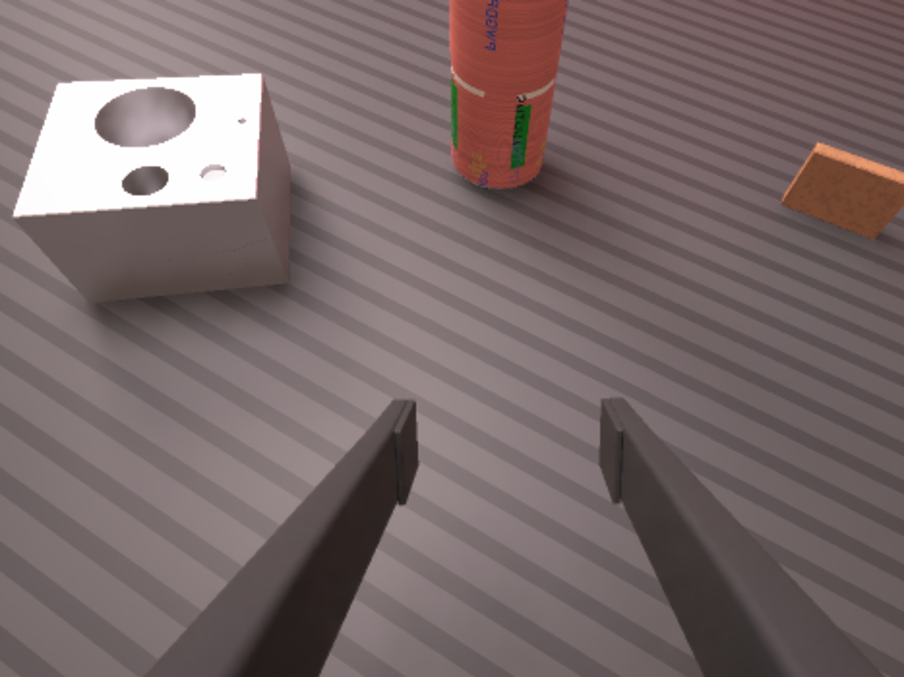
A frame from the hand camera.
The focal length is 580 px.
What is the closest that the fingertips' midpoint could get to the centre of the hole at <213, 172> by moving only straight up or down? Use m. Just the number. 0.18
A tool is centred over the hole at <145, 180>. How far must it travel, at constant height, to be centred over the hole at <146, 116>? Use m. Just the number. 0.04
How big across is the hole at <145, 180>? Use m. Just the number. 0.02
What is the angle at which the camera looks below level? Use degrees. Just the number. 57
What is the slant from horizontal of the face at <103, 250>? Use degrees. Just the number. 90
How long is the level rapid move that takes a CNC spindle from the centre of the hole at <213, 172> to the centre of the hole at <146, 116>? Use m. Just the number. 0.05
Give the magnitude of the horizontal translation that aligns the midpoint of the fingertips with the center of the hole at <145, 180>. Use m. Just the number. 0.19
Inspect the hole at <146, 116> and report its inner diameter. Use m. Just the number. 0.04
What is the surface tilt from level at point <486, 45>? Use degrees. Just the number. 90
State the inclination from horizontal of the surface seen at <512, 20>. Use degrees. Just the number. 90
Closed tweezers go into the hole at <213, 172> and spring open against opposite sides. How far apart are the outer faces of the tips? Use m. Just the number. 0.01
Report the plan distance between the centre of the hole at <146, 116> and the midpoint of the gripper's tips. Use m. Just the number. 0.23
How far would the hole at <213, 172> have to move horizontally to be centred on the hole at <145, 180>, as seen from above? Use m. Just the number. 0.03
